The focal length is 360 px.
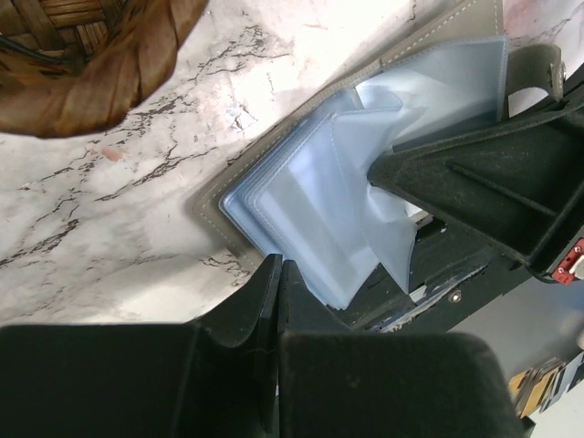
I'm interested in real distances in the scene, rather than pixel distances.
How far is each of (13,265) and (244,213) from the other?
0.284ft

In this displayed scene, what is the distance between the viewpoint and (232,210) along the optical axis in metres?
0.153

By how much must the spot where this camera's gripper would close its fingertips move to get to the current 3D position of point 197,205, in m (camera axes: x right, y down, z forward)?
(-0.034, -0.026, 0.001)

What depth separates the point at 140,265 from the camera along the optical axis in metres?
0.150

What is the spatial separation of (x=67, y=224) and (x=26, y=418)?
11.9 centimetres

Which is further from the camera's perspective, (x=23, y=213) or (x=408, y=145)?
(x=408, y=145)

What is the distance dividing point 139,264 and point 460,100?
16.5 centimetres

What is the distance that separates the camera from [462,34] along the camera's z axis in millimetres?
176

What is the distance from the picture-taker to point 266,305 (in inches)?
3.66

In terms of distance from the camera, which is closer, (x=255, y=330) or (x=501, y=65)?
(x=255, y=330)

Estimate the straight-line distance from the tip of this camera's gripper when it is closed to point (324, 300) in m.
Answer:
0.059

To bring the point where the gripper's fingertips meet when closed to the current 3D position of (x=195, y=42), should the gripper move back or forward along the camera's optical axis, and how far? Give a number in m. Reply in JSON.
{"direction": "back", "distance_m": 0.027}

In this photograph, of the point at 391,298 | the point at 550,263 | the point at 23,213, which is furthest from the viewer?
the point at 391,298

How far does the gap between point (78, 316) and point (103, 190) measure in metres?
0.057

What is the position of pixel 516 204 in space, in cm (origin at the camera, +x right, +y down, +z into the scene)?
(10.0, -0.8, 16.0)

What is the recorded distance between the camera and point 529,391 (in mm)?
520

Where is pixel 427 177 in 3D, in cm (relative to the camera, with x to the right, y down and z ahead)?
(6.3, -2.2, 16.8)

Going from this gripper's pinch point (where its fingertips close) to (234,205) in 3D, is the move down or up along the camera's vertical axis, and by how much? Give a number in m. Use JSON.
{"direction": "up", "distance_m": 0.026}

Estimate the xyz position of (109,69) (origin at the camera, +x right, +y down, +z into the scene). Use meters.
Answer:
(-0.025, -0.020, 0.047)

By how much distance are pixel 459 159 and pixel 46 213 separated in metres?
0.169

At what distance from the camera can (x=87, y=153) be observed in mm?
121

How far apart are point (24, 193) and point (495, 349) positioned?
456 mm

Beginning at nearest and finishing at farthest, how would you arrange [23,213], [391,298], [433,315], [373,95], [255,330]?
[255,330], [23,213], [373,95], [391,298], [433,315]

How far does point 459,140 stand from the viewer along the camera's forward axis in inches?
6.34

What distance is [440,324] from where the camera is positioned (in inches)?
12.02

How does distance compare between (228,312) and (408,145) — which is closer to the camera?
(228,312)

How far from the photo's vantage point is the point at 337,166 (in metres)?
0.172
